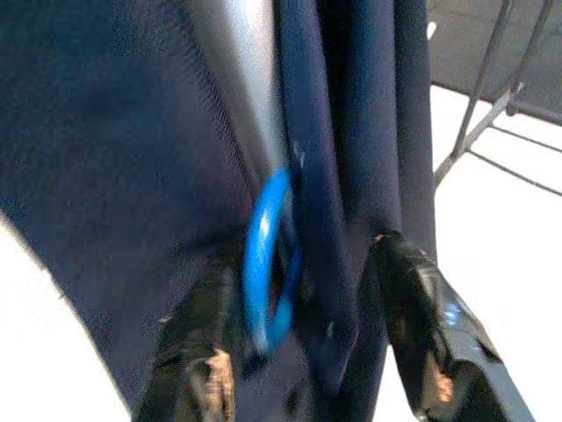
* **pixel (219,364) distance from lens:** 6.4 centimeters
* **pixel (529,275) rearward offset from pixel (164,331):** 68.8 centimeters
* **shallower of pixel (429,393) and pixel (382,214):** pixel (429,393)
* **deeper object, pixel (501,300) vs pixel (401,258):** pixel (501,300)
* **straight-line distance pixel (501,300) to pixel (219,364):** 83.4 centimeters
